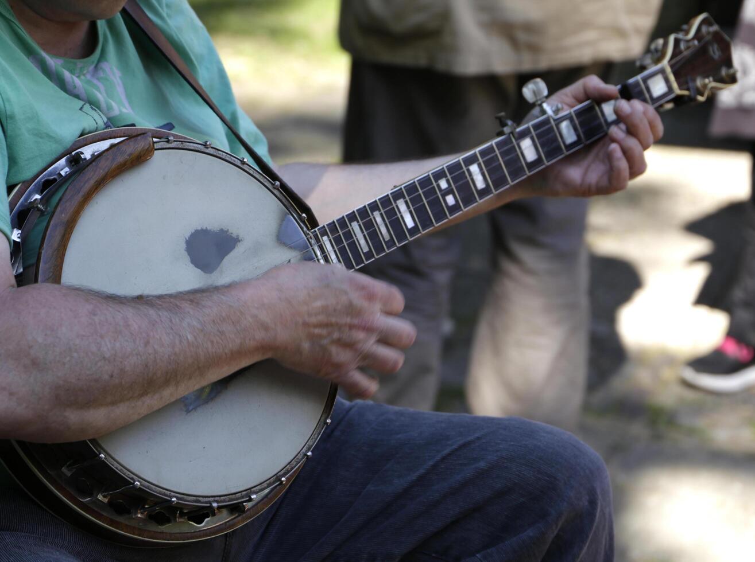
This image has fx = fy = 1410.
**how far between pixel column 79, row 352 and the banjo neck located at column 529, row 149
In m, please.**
Around 0.495 m, point to point.

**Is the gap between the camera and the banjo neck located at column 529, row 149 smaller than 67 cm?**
Nope.

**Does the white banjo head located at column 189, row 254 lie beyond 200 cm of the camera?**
Nope.

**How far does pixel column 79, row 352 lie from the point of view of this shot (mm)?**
1010 mm or so.

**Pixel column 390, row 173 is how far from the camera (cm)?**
I'd say 134.4 cm.

